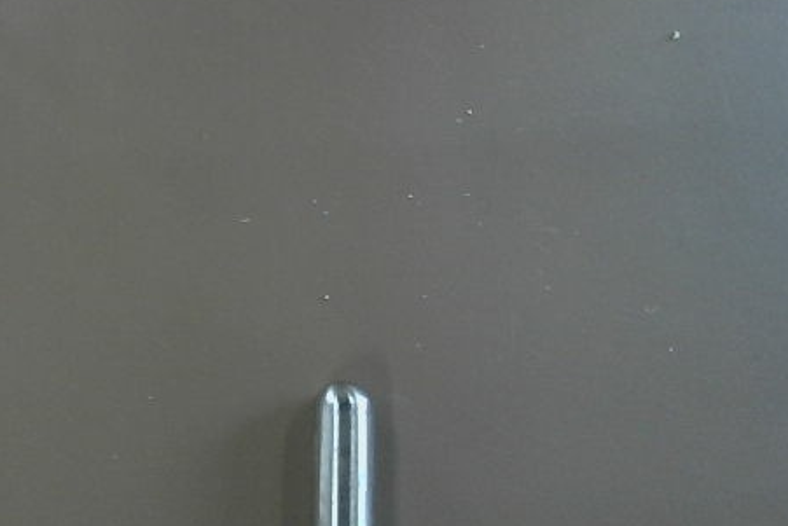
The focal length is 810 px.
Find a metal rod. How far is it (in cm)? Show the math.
Pixel: (346, 446)
Endpoints: (318, 506), (370, 507)
Size in the image = √((370 - 318)² + (507 - 506)²) = 52 px
Physical size ≈ 2.0 cm
Depth = focal length · physical size / size in the image = 810 · 2.0 / 52 = 31.2 cm
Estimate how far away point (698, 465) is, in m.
0.35
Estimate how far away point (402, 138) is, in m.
0.37
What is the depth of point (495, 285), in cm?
35.6
